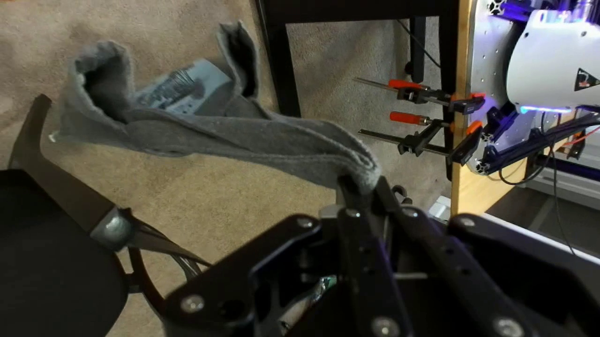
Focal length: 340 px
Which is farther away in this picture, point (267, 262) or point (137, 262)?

point (137, 262)

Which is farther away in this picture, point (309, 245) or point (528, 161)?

point (528, 161)

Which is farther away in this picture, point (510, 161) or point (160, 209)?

point (160, 209)

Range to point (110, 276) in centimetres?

around 66.7 cm

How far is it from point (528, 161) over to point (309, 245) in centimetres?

around 92.2 cm

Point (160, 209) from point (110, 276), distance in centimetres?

around 53.0 cm

